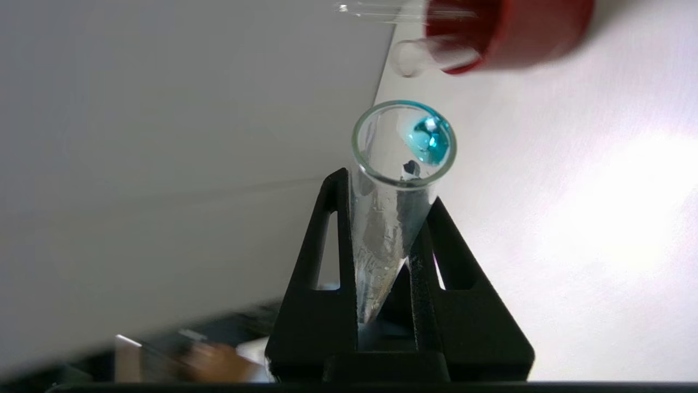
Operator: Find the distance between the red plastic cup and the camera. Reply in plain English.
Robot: The camera is separated from the red plastic cup by 0.214m.
